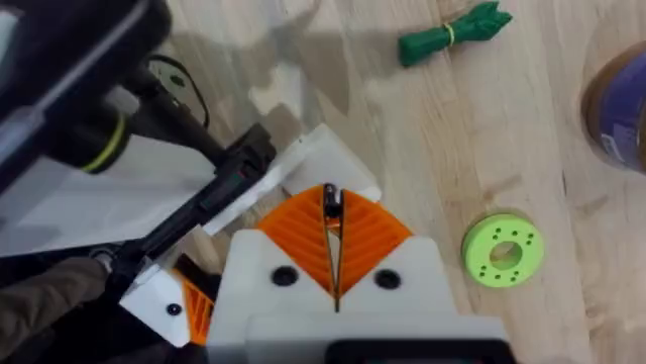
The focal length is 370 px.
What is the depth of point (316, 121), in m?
0.38
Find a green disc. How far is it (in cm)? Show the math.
Location: (503, 249)
Endpoints: (470, 272), (535, 228)
Size in pixels = √((535 − 470)² + (272 − 228)²) = 78 px
Real size ≈ 8.6 cm
Depth = focal length × real size ÷ size in pixels = 370 × 8.6 ÷ 78 = 40.8 cm
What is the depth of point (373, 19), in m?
0.35
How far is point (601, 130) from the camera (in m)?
0.36
